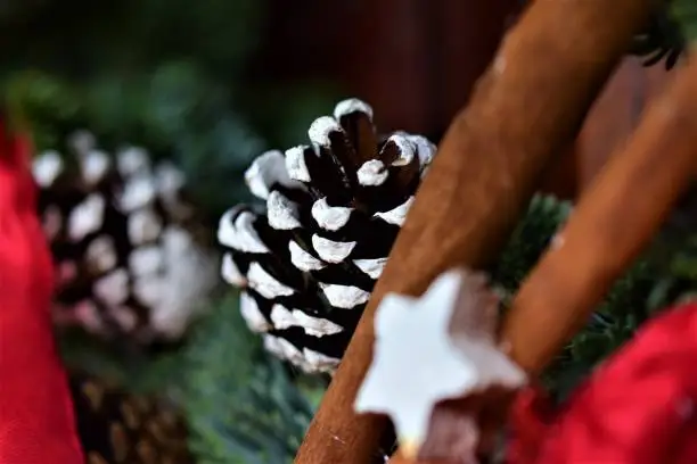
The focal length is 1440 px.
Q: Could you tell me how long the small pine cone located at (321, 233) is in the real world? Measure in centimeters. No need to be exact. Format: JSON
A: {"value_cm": 5}
